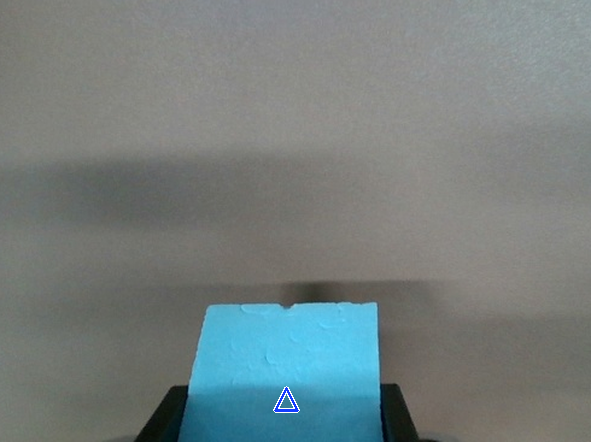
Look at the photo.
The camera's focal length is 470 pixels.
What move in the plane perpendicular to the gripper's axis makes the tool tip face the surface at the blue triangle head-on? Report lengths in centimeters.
0.2 centimetres to the right / 1.2 centimetres up
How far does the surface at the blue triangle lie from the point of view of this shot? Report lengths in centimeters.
13.9 centimetres
